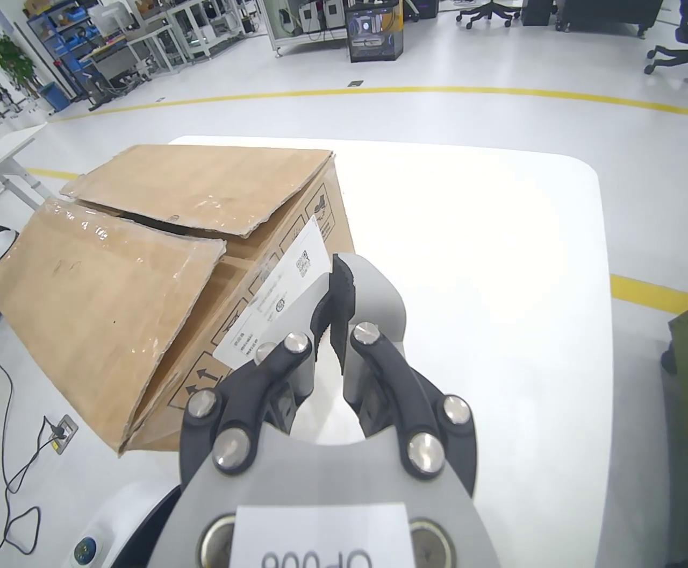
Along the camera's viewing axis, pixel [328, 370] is 27.5 centimeters out.
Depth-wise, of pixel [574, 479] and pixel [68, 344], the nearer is pixel [68, 344].
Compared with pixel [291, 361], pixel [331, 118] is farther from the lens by 176.6 centimeters.
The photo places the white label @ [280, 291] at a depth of 19.3 centimeters.
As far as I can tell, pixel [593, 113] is 130.3 centimeters from the camera.
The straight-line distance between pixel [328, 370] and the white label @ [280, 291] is 12.5 centimeters.
